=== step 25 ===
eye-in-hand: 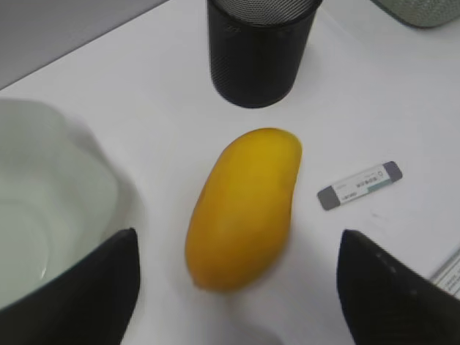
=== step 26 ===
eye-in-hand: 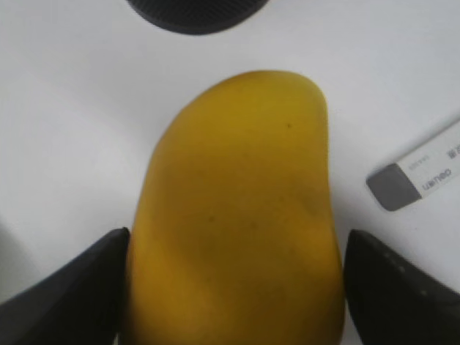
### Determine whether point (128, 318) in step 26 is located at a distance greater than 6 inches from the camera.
No.

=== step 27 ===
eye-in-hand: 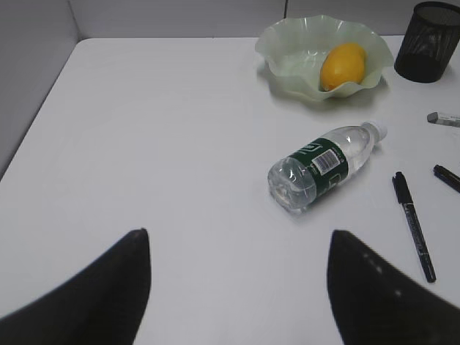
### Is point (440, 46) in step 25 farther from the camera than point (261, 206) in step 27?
No.

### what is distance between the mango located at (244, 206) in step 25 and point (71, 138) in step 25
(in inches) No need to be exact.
Approx. 6 inches.

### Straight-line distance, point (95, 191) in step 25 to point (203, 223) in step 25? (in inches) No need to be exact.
Approx. 3 inches.

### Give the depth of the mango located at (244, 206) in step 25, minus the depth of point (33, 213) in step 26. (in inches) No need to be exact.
3 inches.

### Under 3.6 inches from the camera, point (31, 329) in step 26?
Yes.

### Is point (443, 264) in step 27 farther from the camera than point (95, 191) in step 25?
Yes.

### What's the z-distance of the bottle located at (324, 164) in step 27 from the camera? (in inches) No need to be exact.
Approx. 16 inches.

